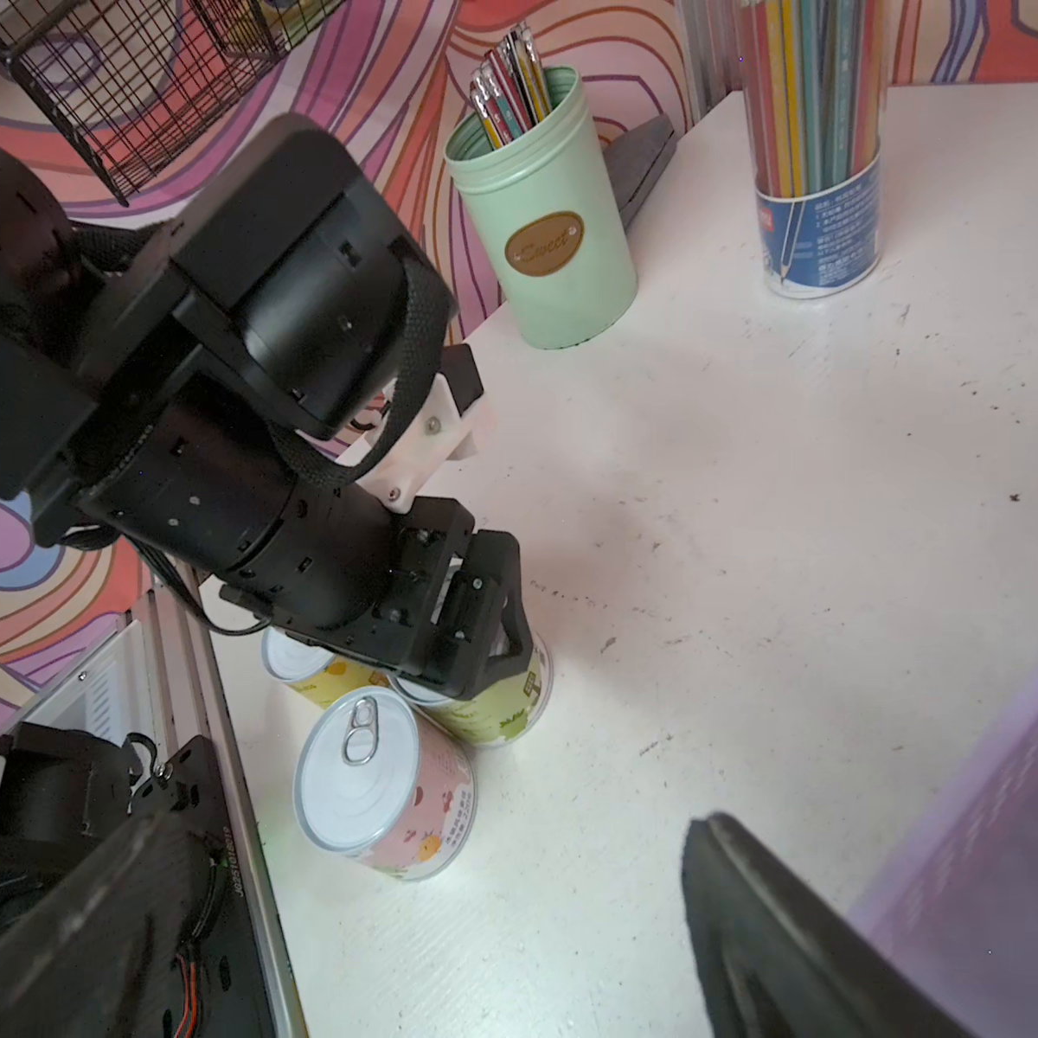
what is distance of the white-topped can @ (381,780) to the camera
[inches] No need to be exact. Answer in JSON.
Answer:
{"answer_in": 11}
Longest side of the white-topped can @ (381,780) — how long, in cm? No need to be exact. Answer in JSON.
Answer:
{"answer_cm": 9}
